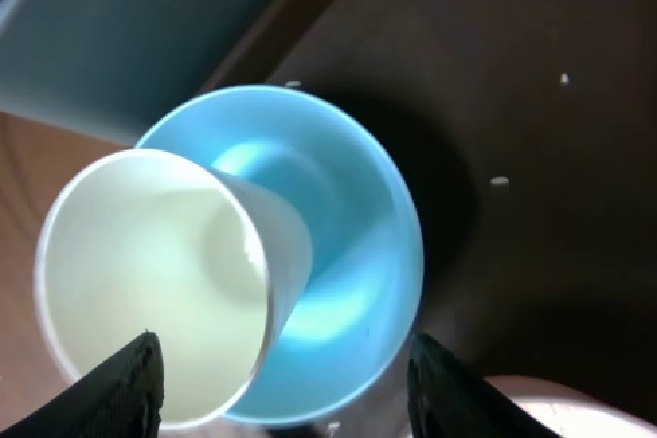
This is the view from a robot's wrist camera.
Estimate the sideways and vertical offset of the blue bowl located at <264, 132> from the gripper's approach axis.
left 0.3 inches / up 1.0 inches

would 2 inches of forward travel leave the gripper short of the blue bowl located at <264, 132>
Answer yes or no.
yes

